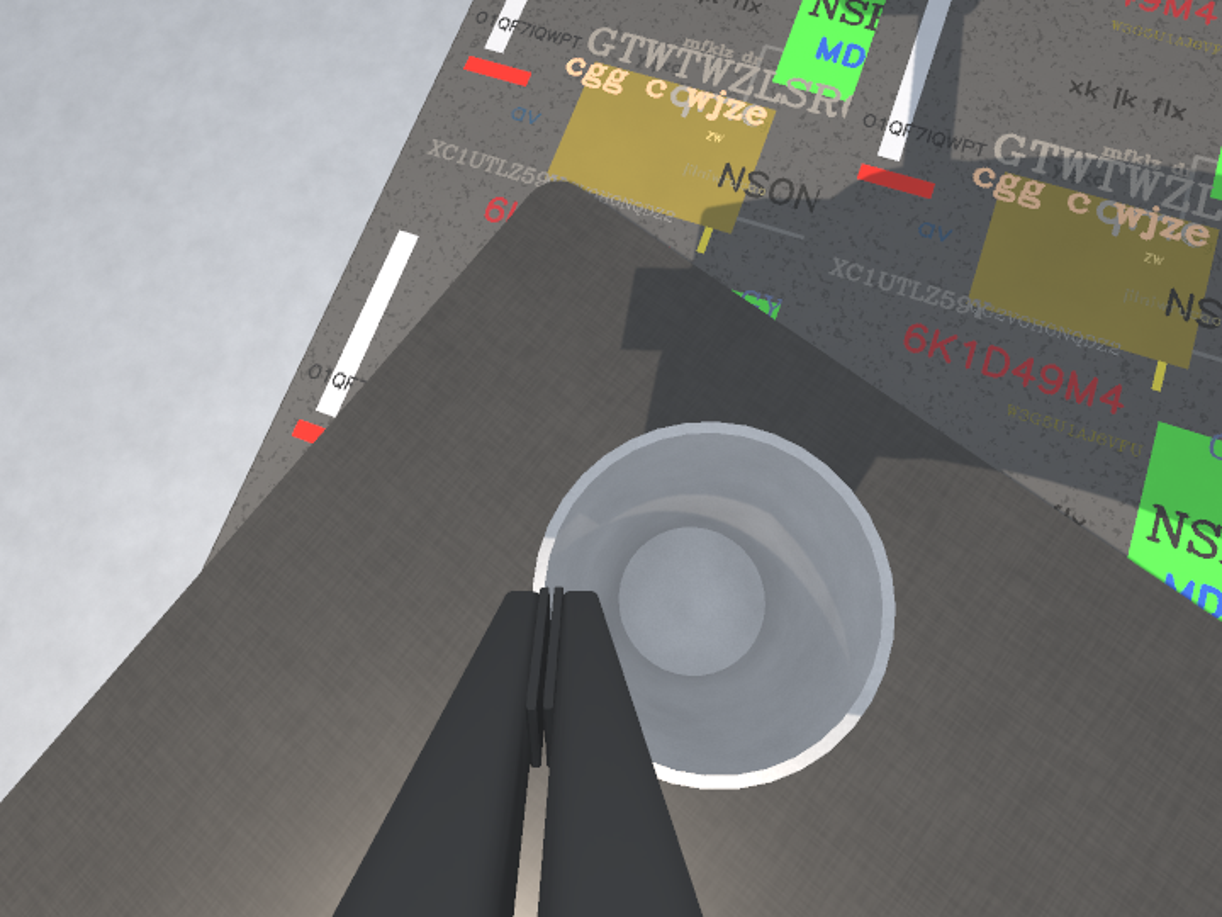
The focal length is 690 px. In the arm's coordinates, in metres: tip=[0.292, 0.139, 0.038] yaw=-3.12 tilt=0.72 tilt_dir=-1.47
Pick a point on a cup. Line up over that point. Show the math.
Cup: at (728, 596)
Going straight down, the gripper lands at: (594, 611)
Error right in the picture ≈ 0.049 m
Error up in the picture ≈ 0.005 m
Picture right, in the arm's axes = (cos(yaw), sin(yaw)) = (cos(-3.12), sin(-3.12)) = (-1.000, -0.022)
Picture up, in the arm's axes = (-sin(yaw), cos(yaw)) = (0.022, -1.000)
Move = error right × picture right + error up × picture up = 0.049 × (-1.000, -0.022) + 0.005 × (0.022, -1.000) = (-0.049, -0.006) m
Goal = tip + move = (0.292, 0.139) + (-0.049, -0.006) = (0.243, 0.133) m
Distance to move = √((-0.049)² + (-0.006)²) = 0.049 m
Lined up to begin with (within 0.02 m)? 0.049 ≥ 0.02, so no
